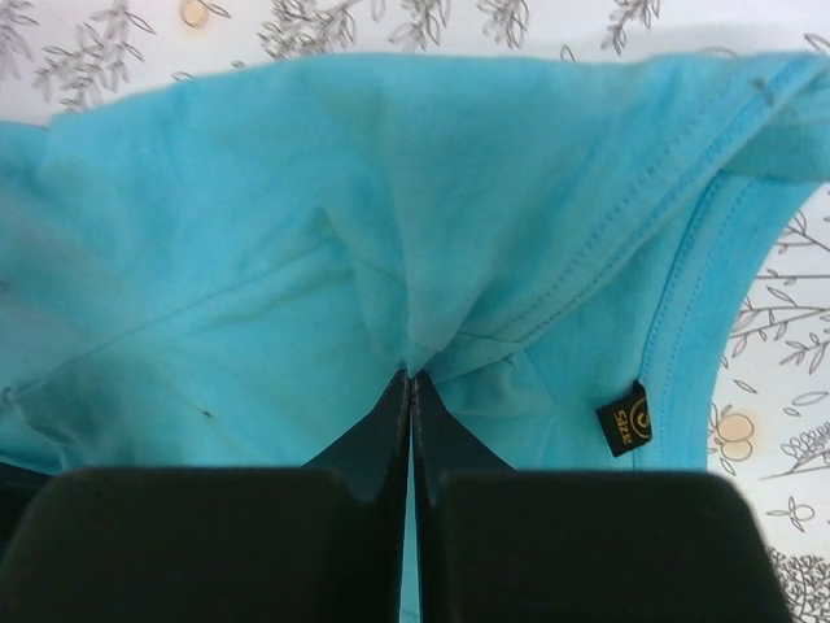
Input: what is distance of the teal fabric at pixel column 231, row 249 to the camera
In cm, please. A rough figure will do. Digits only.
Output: 16
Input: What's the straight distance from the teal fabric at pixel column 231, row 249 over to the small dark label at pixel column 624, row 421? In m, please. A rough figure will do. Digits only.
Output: 0.13
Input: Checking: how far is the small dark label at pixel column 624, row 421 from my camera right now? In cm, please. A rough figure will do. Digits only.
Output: 15
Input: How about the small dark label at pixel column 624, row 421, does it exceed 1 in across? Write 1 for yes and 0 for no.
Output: 0
